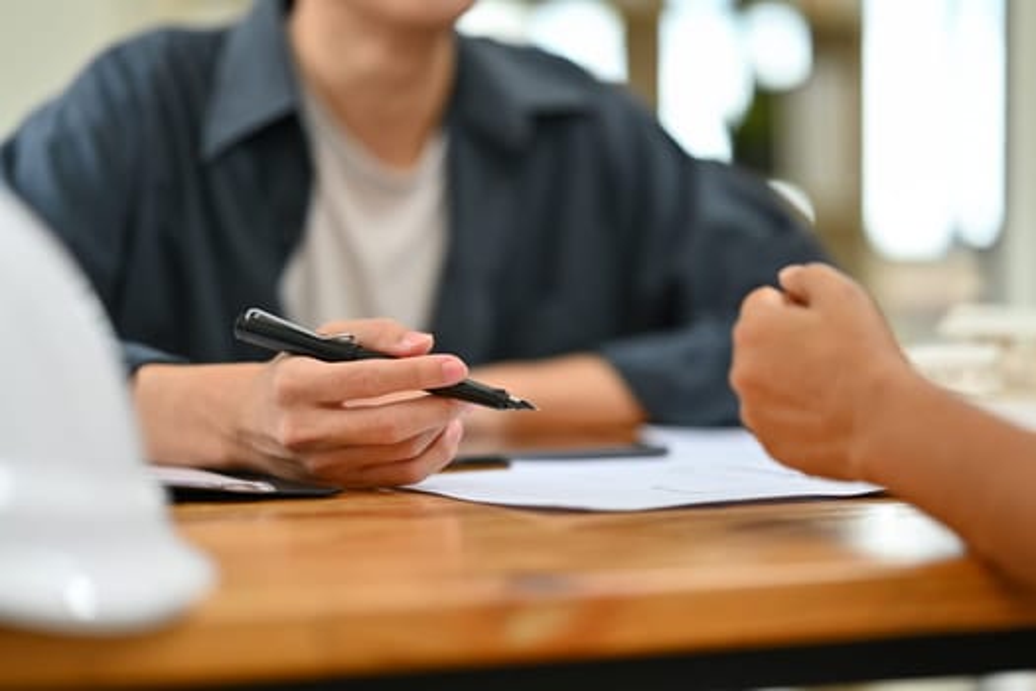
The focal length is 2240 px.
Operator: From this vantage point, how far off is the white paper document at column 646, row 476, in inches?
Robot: The z-distance from the camera to the white paper document at column 646, row 476 is 43.9 in.
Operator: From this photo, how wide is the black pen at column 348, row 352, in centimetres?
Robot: Edge to edge, the black pen at column 348, row 352 spans 1.1 cm.
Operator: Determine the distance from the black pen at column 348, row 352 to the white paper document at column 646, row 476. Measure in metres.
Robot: In the real scene, the black pen at column 348, row 352 and the white paper document at column 646, row 476 are separated by 0.172 m, point to point.
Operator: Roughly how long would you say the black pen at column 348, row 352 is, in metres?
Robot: Taking its longest dimension, the black pen at column 348, row 352 measures about 0.140 m.
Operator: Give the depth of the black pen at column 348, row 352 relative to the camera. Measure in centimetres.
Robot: Measured from the camera, the black pen at column 348, row 352 is 104.0 cm away.
